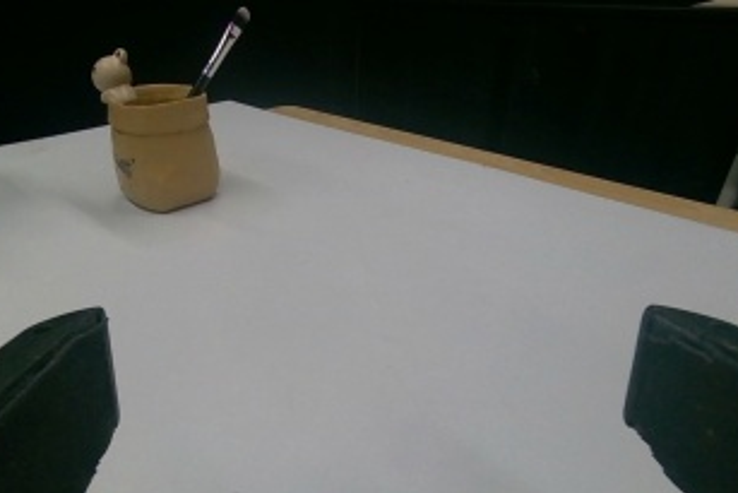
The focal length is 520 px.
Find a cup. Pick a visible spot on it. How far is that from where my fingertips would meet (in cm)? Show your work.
Where the fingertips would meet: at (362, 329), depth ≈ 11.2 cm
Cup: at (162, 133), depth ≈ 35.6 cm
Ahead = object depth - fingertip depth = 35.6 - 11.2 = 24.4 cm
Right of the fingertips ≈ -11.7 cm
Down from the fingertips ≈ -11.6 cm
Distance = √(ahead² + right² + down²) = √(24.4² + (-11.7)² + (-11.6)²) = 29.4 cm
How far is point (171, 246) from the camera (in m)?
0.34
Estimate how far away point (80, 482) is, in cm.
7.6
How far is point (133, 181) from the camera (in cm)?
37.6
